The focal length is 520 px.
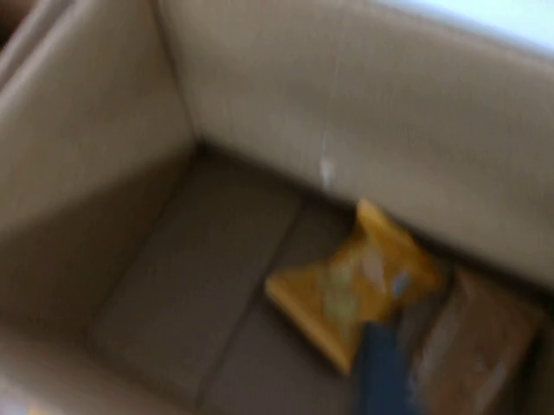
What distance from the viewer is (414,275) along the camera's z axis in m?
0.352

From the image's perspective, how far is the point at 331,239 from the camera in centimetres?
37.5

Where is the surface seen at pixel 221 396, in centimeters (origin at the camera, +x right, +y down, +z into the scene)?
(-3.5, 11.5, 34.1)

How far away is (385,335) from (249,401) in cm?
25.6

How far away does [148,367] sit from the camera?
0.347 metres

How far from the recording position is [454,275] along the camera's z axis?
36.2 centimetres

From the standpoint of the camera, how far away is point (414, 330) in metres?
0.353

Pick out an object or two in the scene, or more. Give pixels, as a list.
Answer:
- small yellow snack packet [355, 277]

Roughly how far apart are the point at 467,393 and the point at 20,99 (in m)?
0.301

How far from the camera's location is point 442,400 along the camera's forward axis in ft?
1.091

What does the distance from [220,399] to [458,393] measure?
0.496ft

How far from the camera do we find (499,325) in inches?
13.60

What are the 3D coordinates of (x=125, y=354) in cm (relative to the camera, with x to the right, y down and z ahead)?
(-9.9, 9.0, 34.9)

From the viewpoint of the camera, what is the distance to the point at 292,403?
1.119 ft

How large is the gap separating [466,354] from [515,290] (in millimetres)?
57
